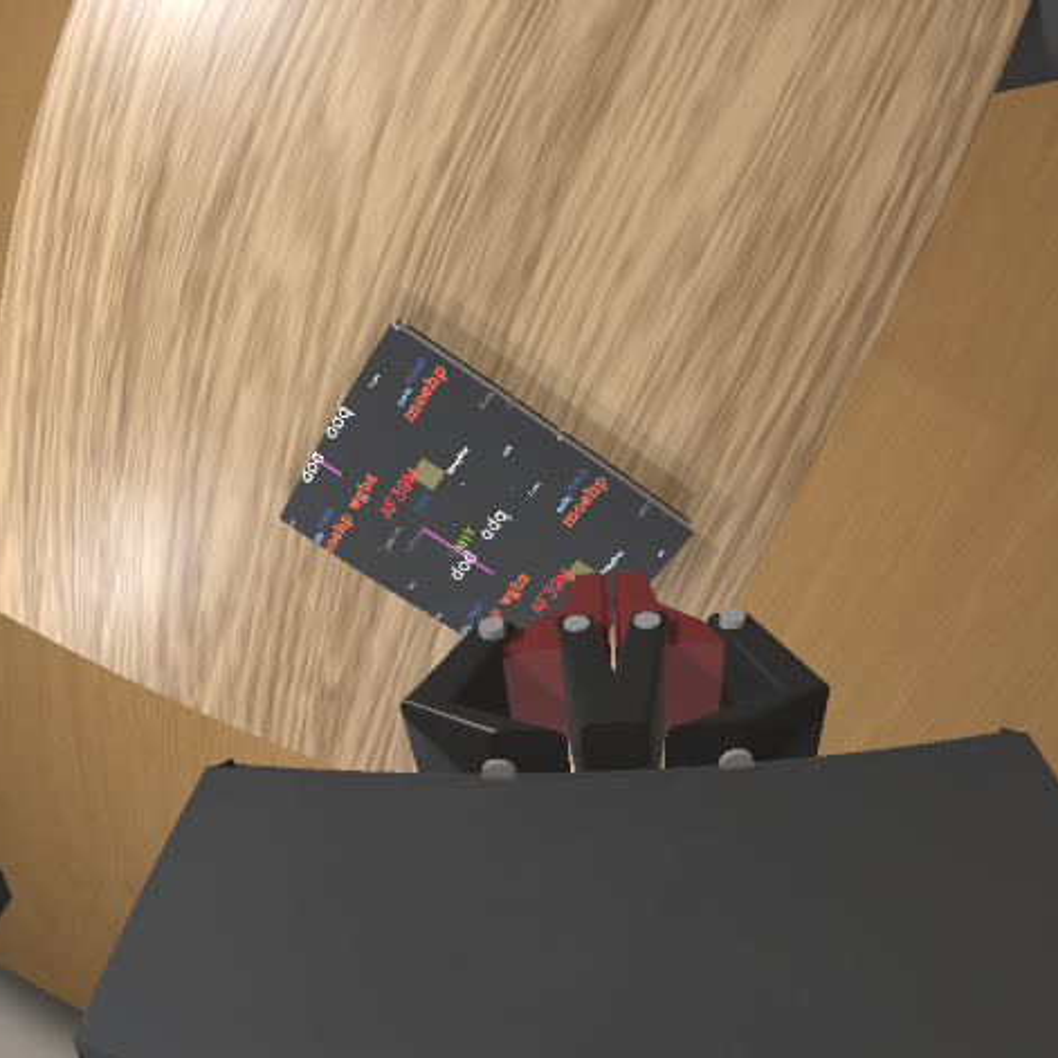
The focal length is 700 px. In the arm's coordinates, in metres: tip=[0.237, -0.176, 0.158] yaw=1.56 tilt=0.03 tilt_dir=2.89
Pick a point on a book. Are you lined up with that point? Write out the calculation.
Book: at (470, 495)
Going straight down, the gripper lands at: (597, 367)
Offset right in the picture ≈ -0.074 m
Offset up in the picture ≈ -0.065 m
Picture right, in the arm's axes = (cos(yaw), sin(yaw)) = (cos(1.56), sin(1.56)) = (0.011, 1.000)
Picture up, in the arm's axes = (-sin(yaw), cos(yaw)) = (-1.000, 0.011)
Move = offset right × picture right + offset up × picture up = -0.074 × (0.011, 1.000) + (-0.065) × (-1.000, 0.011) = (0.064, -0.075) m
New position = tip + move = (0.237, -0.176) + (0.064, -0.075) = (0.301, -0.251) m
Distance to move = √(0.064² + (-0.075)²) = 0.099 m
Lined up (within 0.02 m)? 0.099 ≥ 0.02, so no
